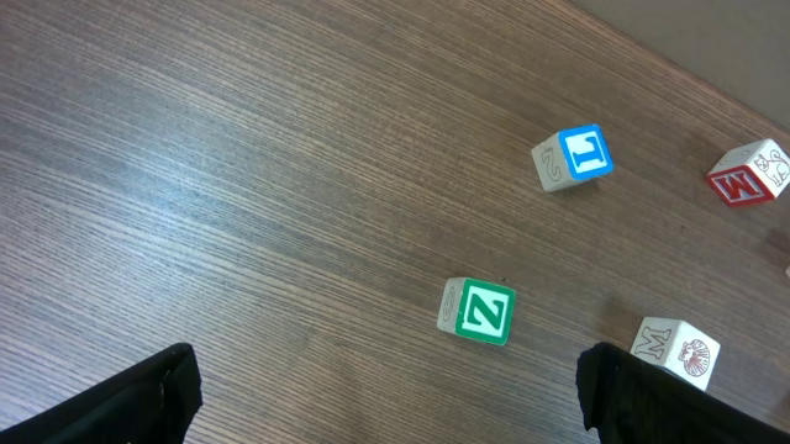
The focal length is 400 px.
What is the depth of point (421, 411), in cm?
22.5
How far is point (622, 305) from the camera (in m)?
0.261
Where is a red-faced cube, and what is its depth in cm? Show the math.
Position in the image: (747, 178)
Edges: (743, 147), (757, 202)
Span in the image = √((757 - 743)² + (202 - 147)²) = 57 px
Physical span ≈ 3.9 cm
Distance = focal length · physical span / span in the image = 400 · 3.9 / 57 = 27.4 cm
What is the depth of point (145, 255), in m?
0.212
